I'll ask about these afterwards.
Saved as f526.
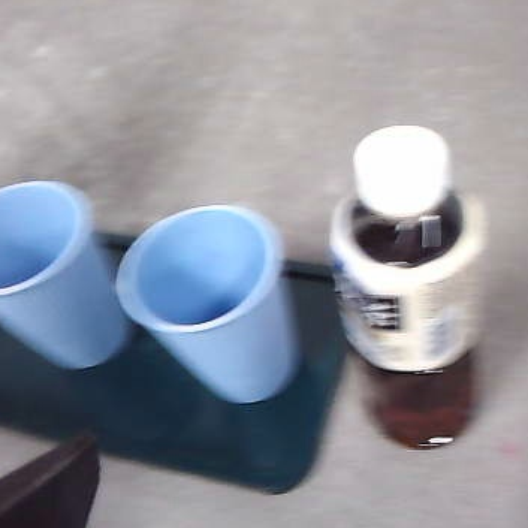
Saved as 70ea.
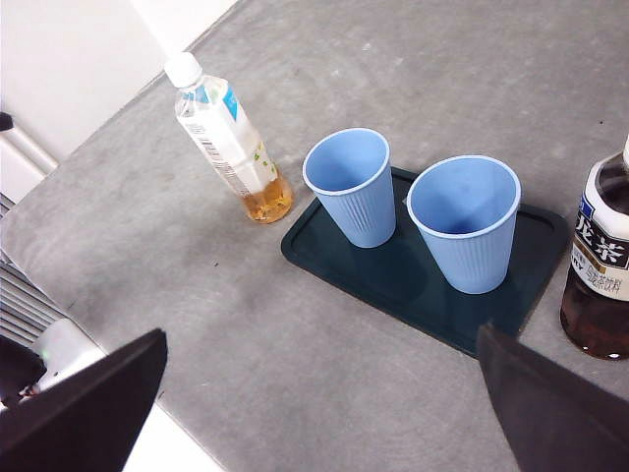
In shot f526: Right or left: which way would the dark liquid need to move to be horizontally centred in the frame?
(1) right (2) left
(2)

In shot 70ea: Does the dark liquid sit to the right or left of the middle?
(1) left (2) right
(2)

